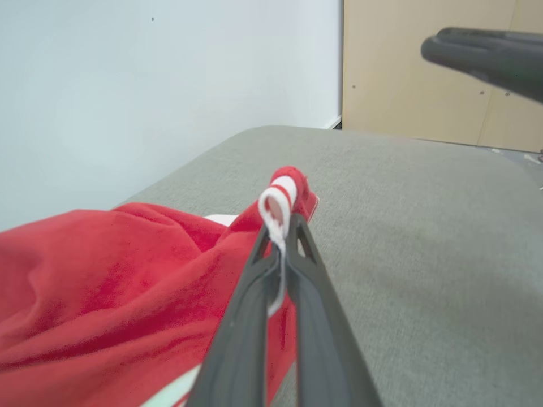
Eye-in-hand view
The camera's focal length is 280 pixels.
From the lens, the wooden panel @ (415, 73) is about 103.7cm away.
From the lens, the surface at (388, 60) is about 110.2cm away.
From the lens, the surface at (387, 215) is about 30.5cm away.
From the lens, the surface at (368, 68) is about 114.9cm away.
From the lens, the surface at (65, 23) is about 38.2cm away.
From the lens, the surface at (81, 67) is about 41.1cm away.
